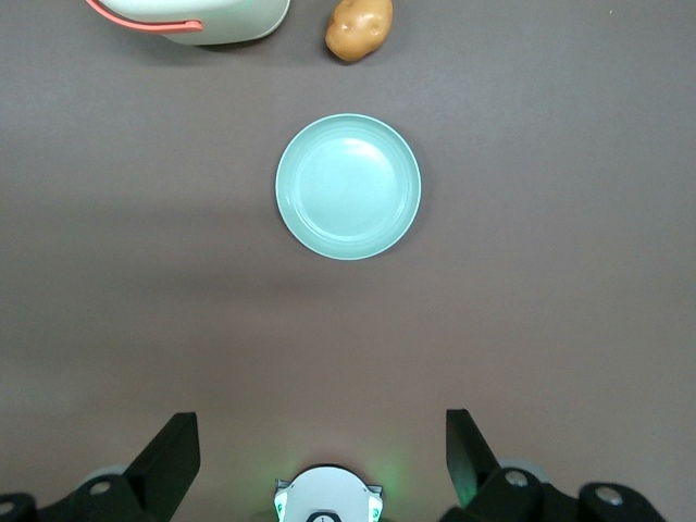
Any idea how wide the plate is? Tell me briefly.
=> Close to 20.3cm.
